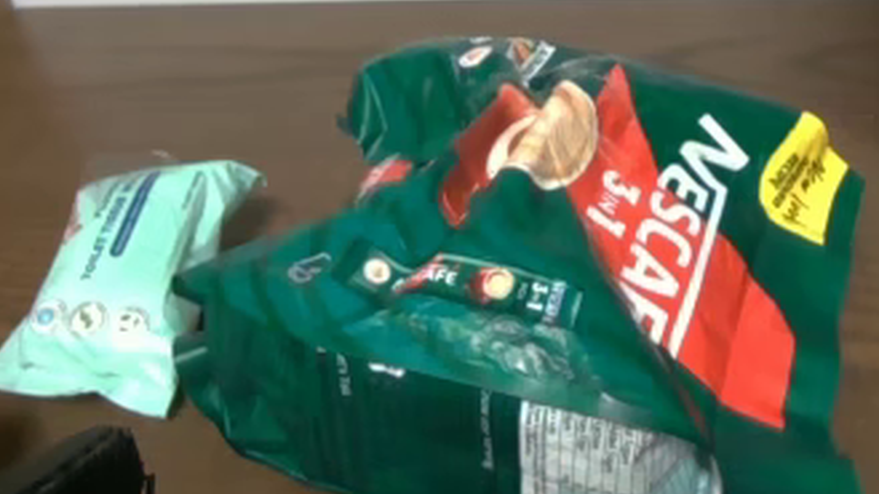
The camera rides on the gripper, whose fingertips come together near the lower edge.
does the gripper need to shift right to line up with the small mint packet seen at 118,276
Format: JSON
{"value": false}
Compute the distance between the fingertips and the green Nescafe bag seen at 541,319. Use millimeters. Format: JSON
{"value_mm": 143}
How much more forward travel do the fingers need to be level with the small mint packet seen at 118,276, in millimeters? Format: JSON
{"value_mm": 212}
